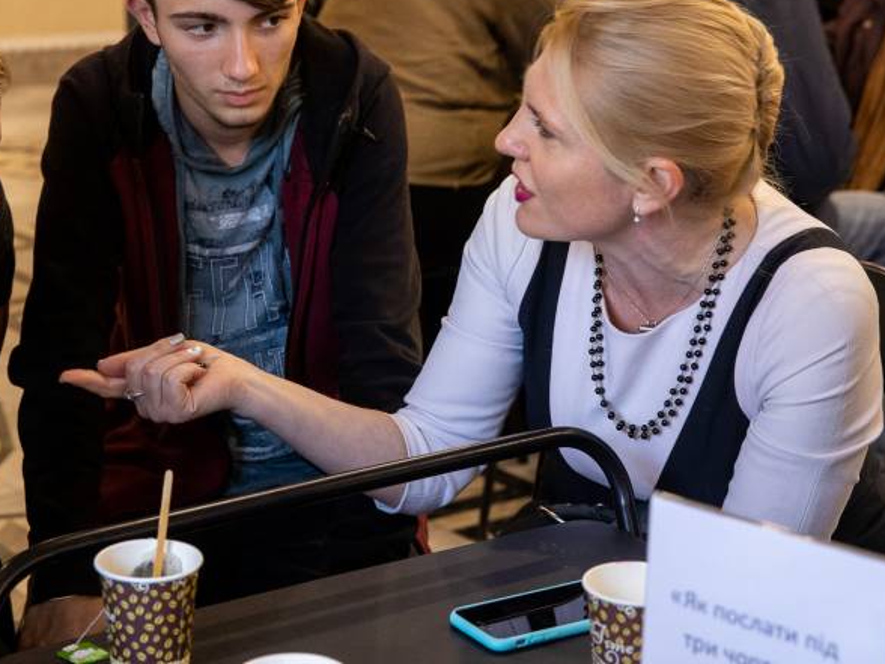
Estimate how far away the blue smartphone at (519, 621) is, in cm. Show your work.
Edges: (452, 629), (585, 599)
Physical size parallel to the image plane ≈ 11.8 cm
Apparent size = √((585 − 452)² + (629 − 599)²) = 136 px
Focal length ≈ 1660 px
Depth = focal length × physical size / apparent size = 1660 × 11.8 / 136 = 144.0 cm
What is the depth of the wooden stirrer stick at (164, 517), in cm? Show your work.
Edges: (170, 469), (157, 578)
Physical size parallel to the image plane ≈ 8.6 cm
Apparent size = √((170 − 157)² + (578 − 469)²) = 110 px
Depth = focal length × physical size / apparent size = 1660 × 8.6 / 110 = 129.8 cm
